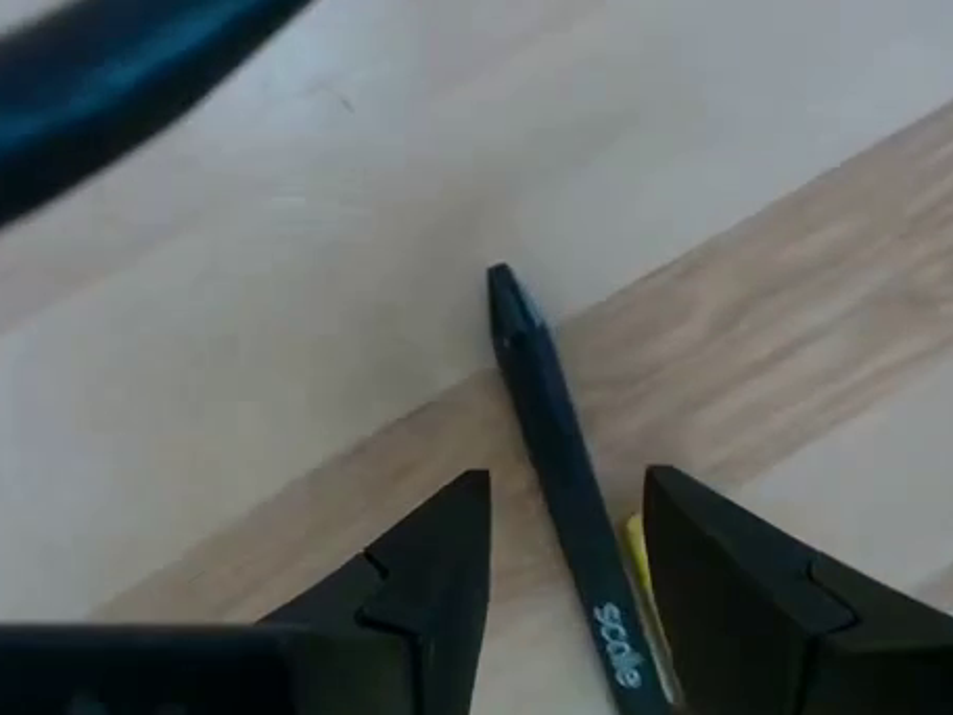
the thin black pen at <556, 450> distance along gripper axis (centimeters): 1.3
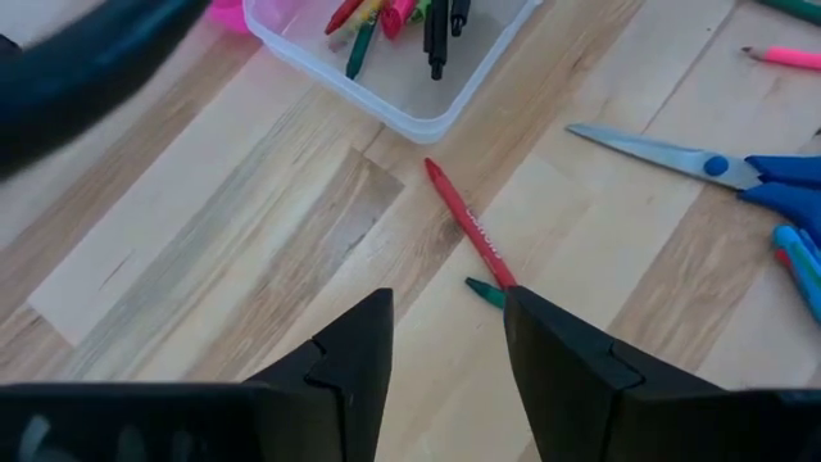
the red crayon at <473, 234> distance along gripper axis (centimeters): 11.5
